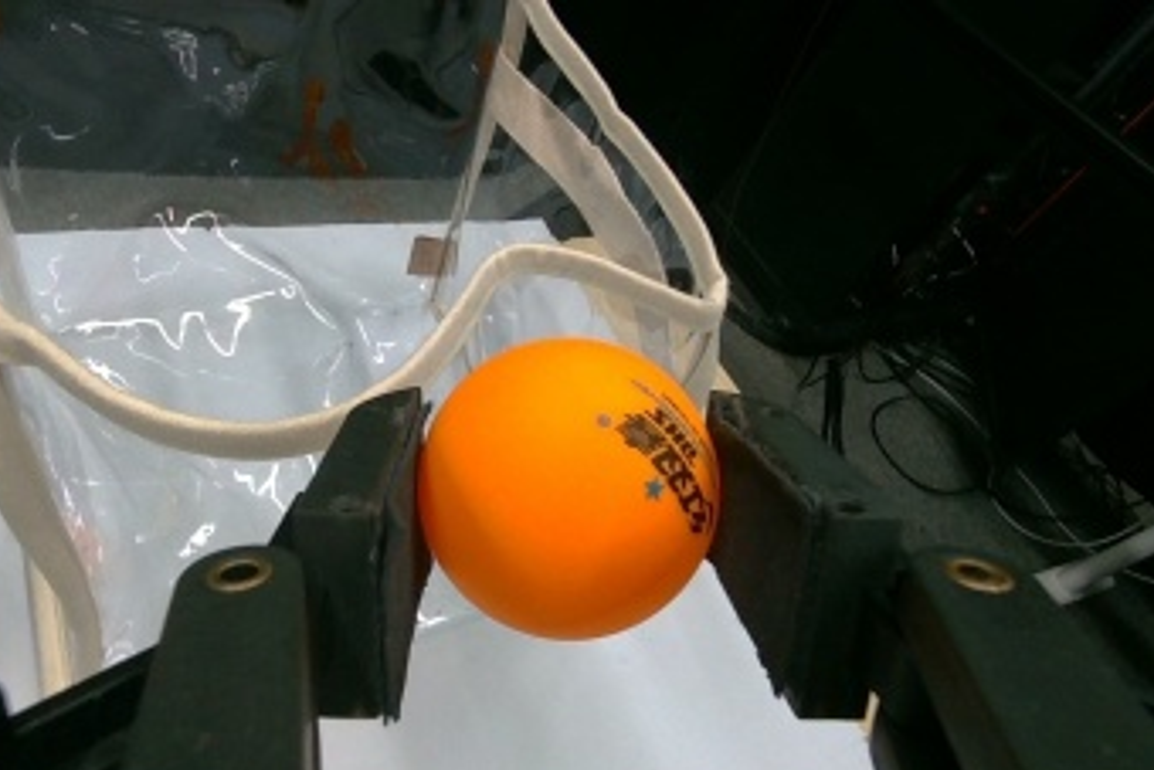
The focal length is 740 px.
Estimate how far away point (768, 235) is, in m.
1.537
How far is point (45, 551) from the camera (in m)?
0.175
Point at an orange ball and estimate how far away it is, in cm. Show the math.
Pixel: (568, 490)
Edge pixels: (570, 337), (570, 639)
Apparent size = 639 - 337 = 302 px
Actual size ~ 3.8 cm
Depth = focal length * actual size / apparent size = 740 * 3.8 / 302 = 9.3 cm
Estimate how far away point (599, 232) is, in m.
0.307
